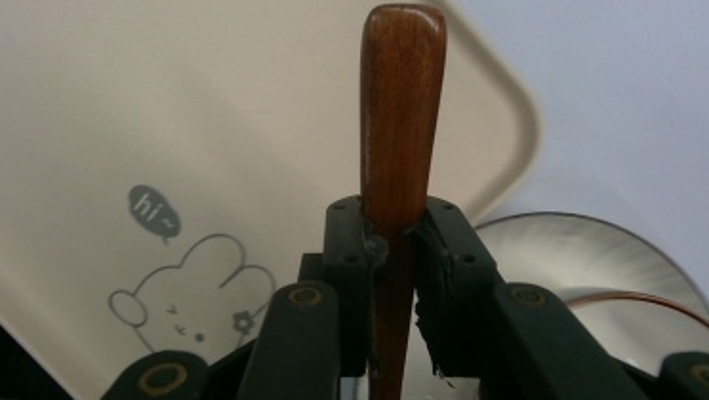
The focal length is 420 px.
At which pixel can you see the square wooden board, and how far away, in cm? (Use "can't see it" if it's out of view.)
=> can't see it
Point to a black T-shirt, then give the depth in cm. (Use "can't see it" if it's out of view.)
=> can't see it
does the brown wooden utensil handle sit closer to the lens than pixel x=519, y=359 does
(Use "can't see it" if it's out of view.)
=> no
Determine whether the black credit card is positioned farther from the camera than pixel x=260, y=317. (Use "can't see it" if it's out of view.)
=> can't see it
